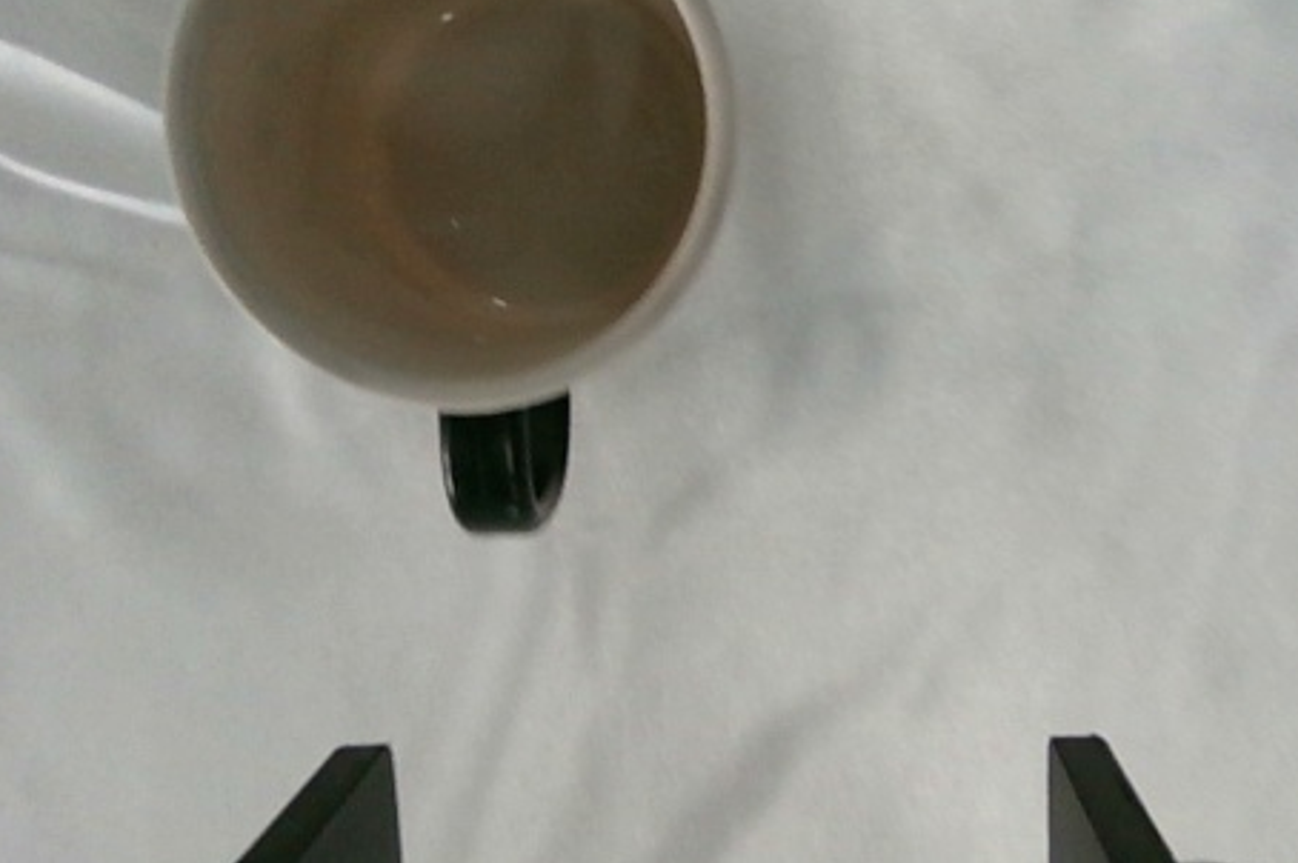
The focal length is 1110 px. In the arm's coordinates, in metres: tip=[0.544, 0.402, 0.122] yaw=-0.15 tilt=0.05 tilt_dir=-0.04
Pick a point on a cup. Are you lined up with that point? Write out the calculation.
Cup: pixel (444, 107)
Spot straight below the gripper: (729, 538)
Error right in the picture ≈ -0.065 m
Error up in the picture ≈ 0.109 m
Picture right, in the arm's axes = (cos(yaw), sin(yaw)) = (cos(-0.15), sin(-0.15)) = (0.989, -0.149)
Picture up, in the arm's axes = (-sin(yaw), cos(yaw)) = (0.149, 0.989)
Move = error right * picture right + error up * picture up = -0.065 * (0.989, -0.149) + 0.109 * (0.149, 0.989) = (-0.048, 0.117) m
New position = tip + move = (0.544, 0.402) + (-0.048, 0.117) = (0.496, 0.519) m
Length of the move = sqrt((-0.048)^2 + 0.117^2) = 0.126 m
Lined up (within 0.02 m)? 0.126 >= 0.02, so no
